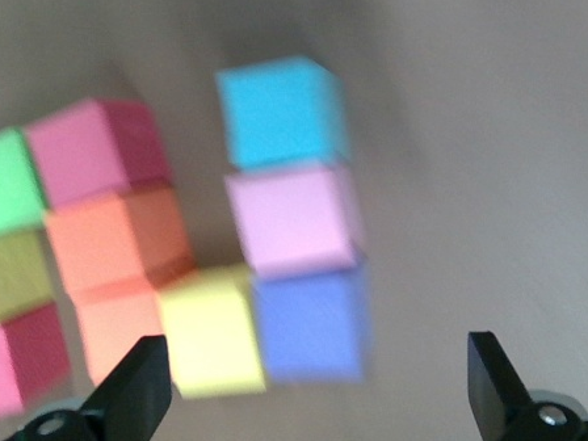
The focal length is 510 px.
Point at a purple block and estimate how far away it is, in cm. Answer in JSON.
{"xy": [295, 217], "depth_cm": 29.6}
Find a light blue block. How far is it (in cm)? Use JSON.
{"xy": [281, 105], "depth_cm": 30.0}
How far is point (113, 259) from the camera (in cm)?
34.0
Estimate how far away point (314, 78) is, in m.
0.299
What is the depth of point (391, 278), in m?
0.369
